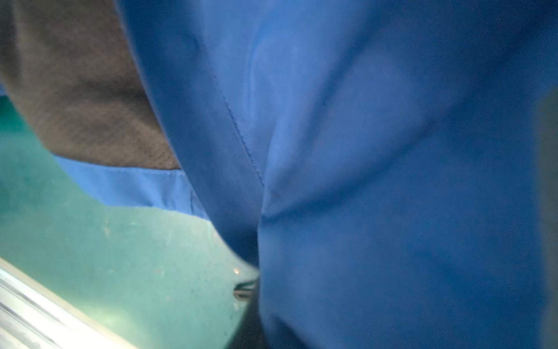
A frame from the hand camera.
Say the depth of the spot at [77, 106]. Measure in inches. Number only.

3.0

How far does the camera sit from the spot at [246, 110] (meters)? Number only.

0.077

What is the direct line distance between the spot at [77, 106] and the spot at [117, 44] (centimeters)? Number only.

2.9

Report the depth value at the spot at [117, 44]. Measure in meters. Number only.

0.073

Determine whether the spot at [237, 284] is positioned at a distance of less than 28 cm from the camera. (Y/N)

Y.

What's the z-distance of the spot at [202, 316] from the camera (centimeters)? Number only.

12.3

